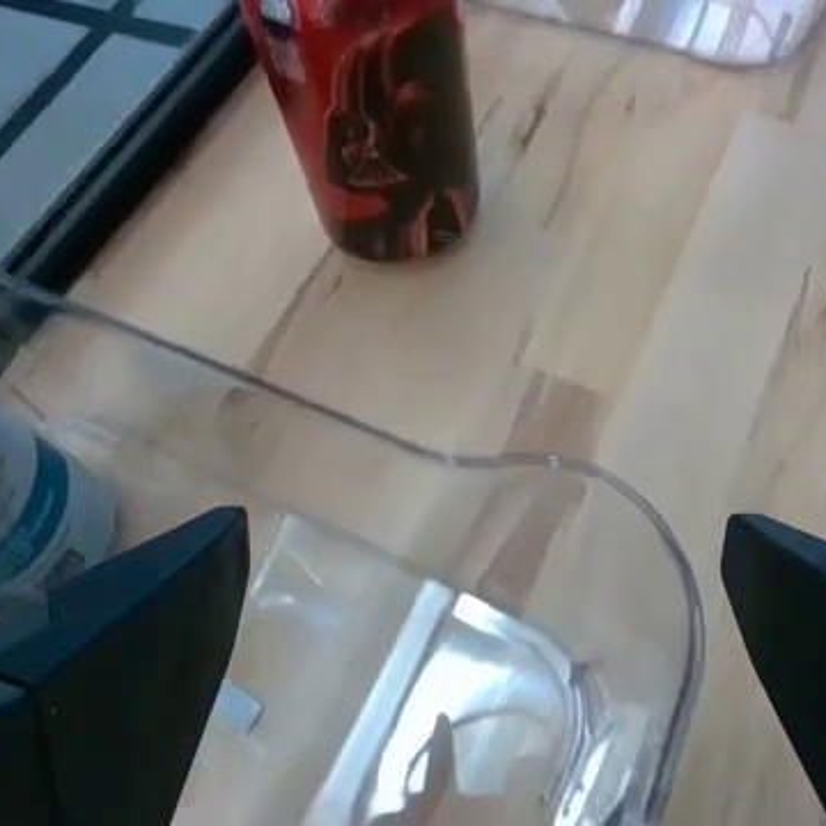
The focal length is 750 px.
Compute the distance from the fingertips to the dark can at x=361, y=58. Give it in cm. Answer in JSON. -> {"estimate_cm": 16.0}
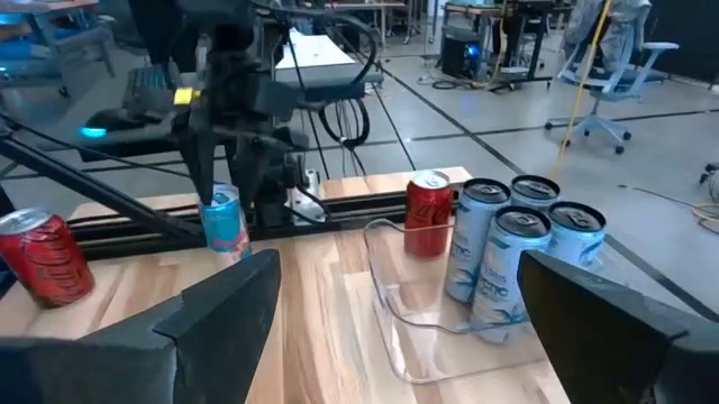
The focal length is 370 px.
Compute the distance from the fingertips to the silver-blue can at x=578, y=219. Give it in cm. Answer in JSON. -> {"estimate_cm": 32.5}
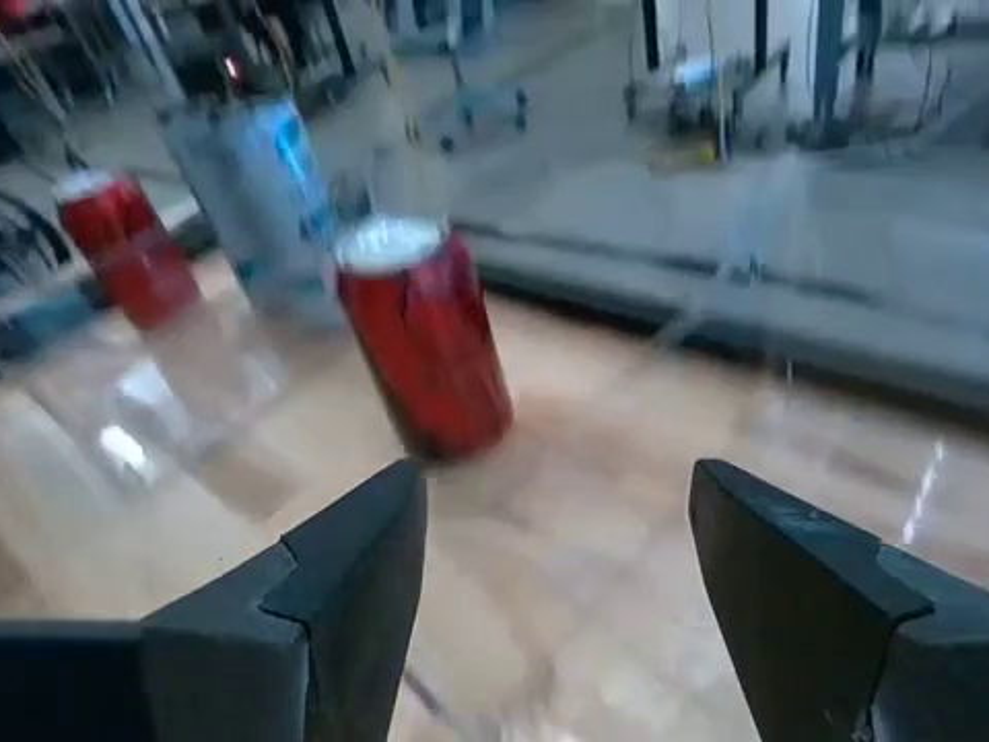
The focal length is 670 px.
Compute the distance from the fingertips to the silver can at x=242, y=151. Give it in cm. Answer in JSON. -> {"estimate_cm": 37.8}
